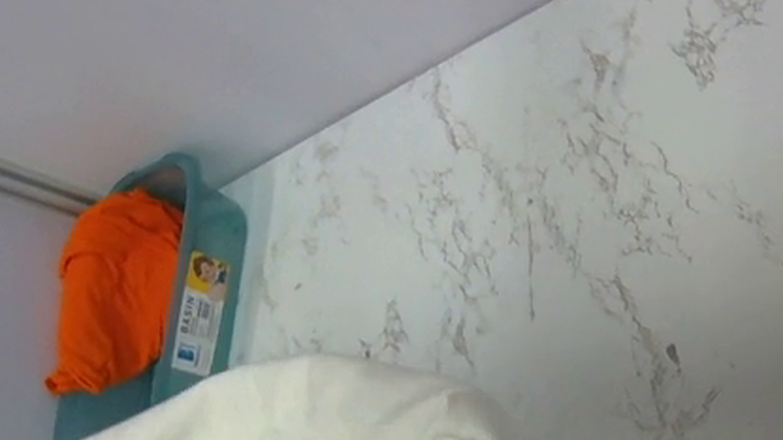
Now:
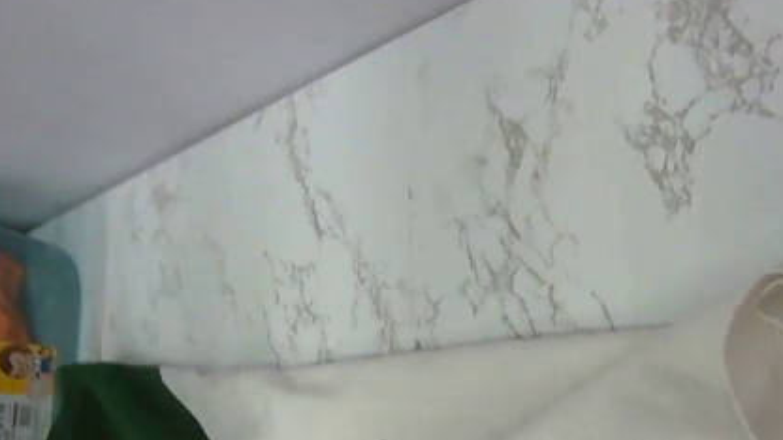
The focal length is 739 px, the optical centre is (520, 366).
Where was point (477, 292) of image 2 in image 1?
[573, 159]
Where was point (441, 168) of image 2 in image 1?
[548, 91]
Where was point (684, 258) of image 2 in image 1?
[710, 110]
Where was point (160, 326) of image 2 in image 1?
[319, 239]
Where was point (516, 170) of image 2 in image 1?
[601, 82]
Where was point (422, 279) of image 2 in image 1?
[534, 160]
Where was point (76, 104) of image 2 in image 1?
[286, 71]
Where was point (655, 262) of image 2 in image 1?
[692, 116]
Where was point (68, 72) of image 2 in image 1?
[293, 42]
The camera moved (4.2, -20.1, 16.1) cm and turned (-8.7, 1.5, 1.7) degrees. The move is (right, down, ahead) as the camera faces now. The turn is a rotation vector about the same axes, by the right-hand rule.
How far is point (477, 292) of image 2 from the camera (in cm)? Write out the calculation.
Match in image 1: (573, 159)
Lens distortion: small
Corrected for the turn = (573, 159) rotated by (8.7, -1.5, -1.7) degrees = (548, 31)
Shift in y = 31 - 292 = -261 px
Pixels from centre = 31 - 366 = -335 px
Depth = (focal length * move down - pixels from centre * move ahead) / shift = (739 * (-20.1) - (-335) * 16.1) / (-261) = (-14853.9 - (-5393.5)) / (-261) = -9460.4 / (-261) = 36.2 cm
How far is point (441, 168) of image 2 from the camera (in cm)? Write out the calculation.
Match in image 1: (548, 91)
Lens distortion: small
Corrected for the turn = (548, 91) rotated by (8.7, -1.5, -1.7) degrees = (519, -46)
Shift in y = -46 - 168 = -214 px
Pixels from centre = -46 - 366 = -412 px
Depth = (focal length * move down - pixels from centre * move ahead) / shift = (739 * (-20.1) - (-412) * 16.1) / (-214) = (-14853.9 - (-6633.2)) / (-214) = -8220.7 / (-214) = 38.4 cm
